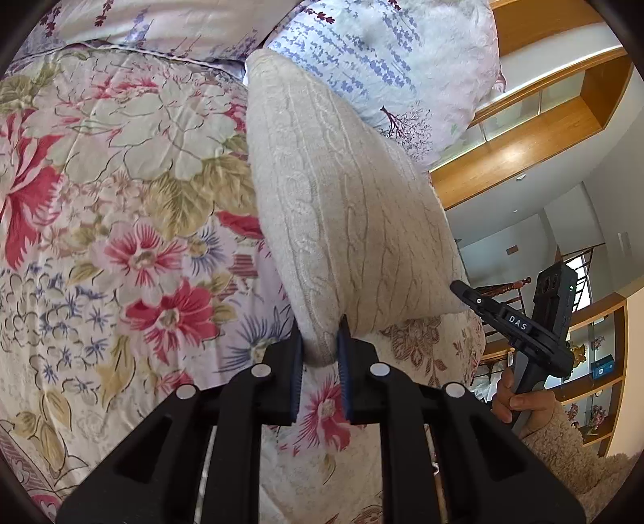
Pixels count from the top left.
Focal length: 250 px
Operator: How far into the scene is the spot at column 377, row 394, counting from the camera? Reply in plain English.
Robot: Estimated at 7.0 cm.
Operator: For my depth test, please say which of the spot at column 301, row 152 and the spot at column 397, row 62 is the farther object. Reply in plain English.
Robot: Farther: the spot at column 397, row 62
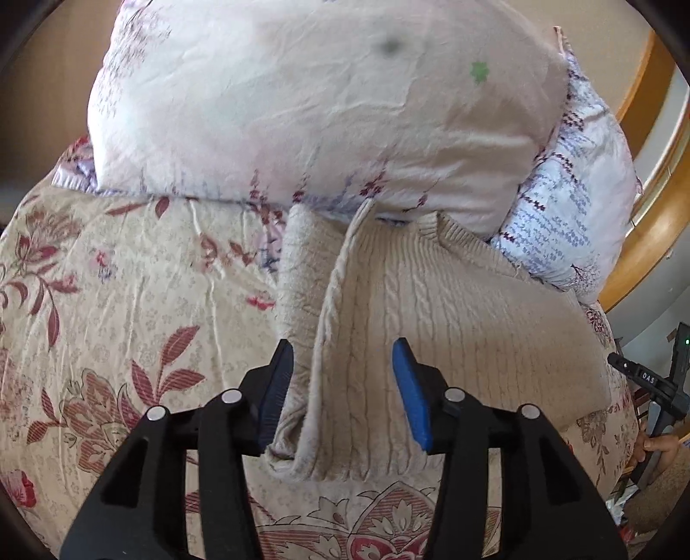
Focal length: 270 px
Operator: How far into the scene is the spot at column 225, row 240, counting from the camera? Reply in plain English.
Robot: Estimated at 20.0 cm.
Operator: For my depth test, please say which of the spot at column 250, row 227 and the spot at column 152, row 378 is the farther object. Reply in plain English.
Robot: Farther: the spot at column 250, row 227
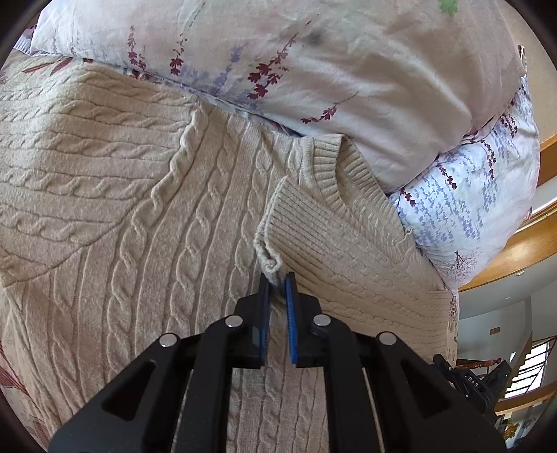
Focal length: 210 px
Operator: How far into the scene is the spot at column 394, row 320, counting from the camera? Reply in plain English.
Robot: Estimated at 18.3 cm.
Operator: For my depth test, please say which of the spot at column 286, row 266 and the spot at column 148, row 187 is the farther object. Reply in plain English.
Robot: Farther: the spot at column 286, row 266
